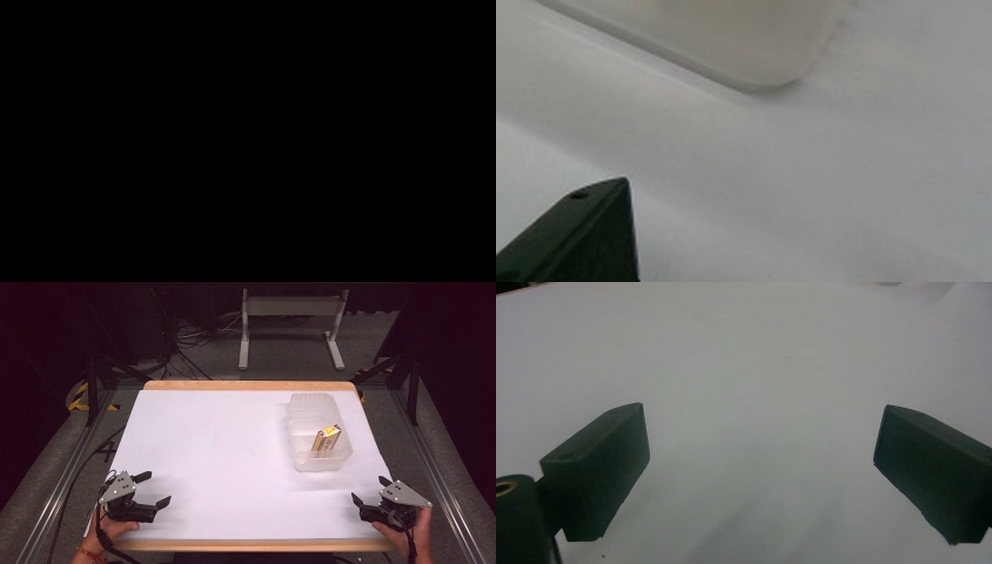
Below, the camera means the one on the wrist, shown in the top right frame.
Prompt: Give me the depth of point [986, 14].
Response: The depth is 27.1 centimetres.

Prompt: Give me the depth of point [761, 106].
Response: The depth is 18.6 centimetres.

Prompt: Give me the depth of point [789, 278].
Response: The depth is 13.9 centimetres.

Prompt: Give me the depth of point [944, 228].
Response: The depth is 16.0 centimetres.

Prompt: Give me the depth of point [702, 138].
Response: The depth is 17.0 centimetres.

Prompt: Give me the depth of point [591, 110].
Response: The depth is 17.1 centimetres.

